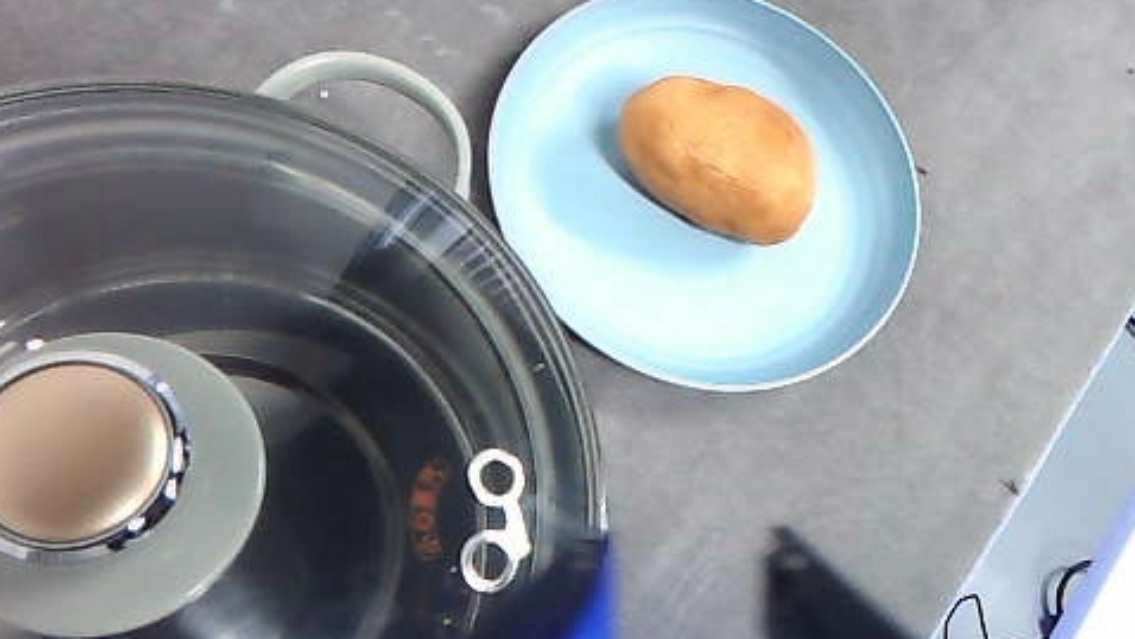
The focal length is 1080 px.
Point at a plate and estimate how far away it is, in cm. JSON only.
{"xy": [694, 307], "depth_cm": 48.1}
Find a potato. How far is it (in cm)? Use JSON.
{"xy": [720, 153], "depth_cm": 44.8}
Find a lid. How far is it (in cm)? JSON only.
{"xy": [186, 516], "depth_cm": 23.8}
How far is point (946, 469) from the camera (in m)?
0.494
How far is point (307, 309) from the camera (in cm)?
33.9
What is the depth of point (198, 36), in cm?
46.5
